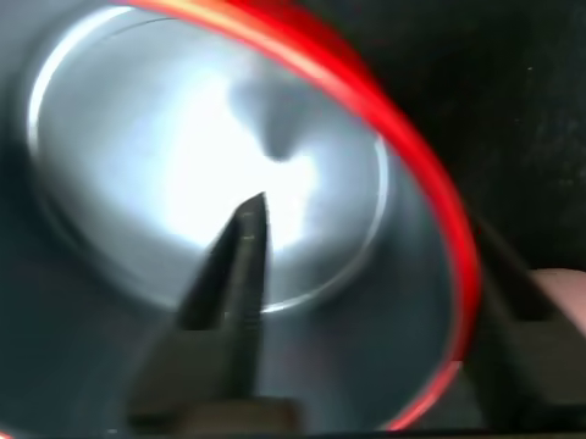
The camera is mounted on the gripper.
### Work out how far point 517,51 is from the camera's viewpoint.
~10.9 centimeters.

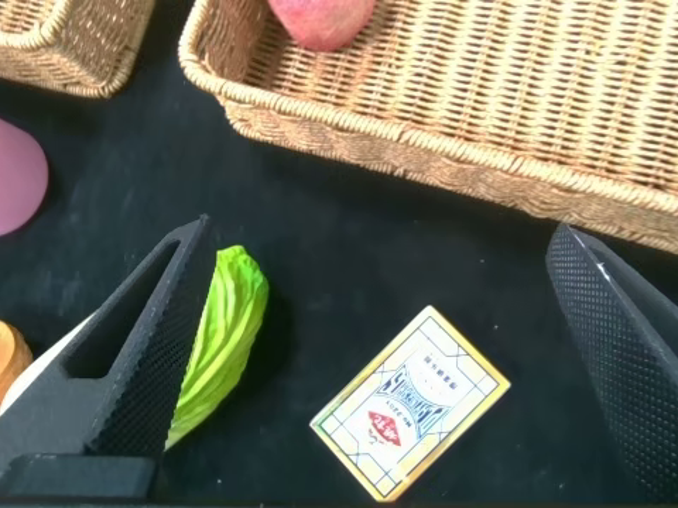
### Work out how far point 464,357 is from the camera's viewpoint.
~25.4 centimeters.

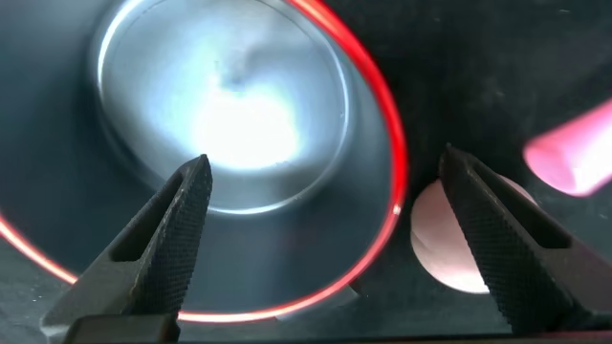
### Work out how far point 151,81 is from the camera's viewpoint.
~14.7 centimeters.

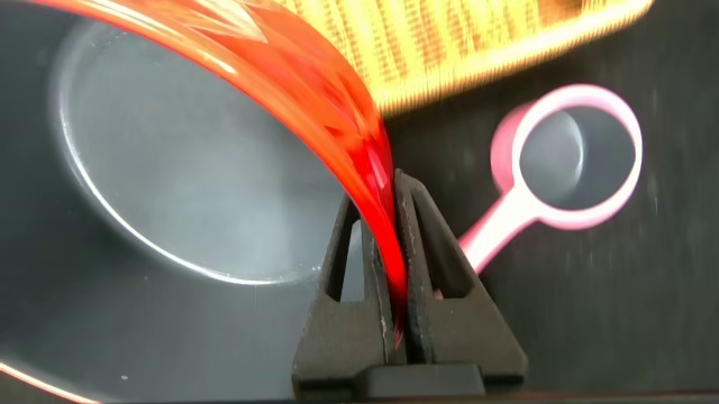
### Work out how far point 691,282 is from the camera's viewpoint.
~30.5 centimeters.

